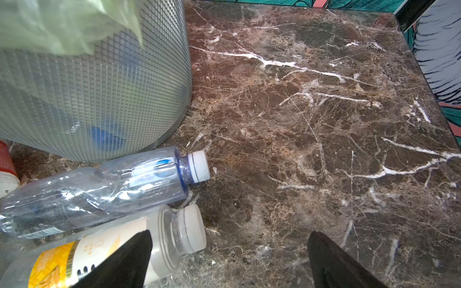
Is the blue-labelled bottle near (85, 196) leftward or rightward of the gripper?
Pretty sure it's left.
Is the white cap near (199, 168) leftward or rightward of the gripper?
Pretty sure it's left.
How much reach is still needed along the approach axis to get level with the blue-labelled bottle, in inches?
Looks like 2.0 inches.
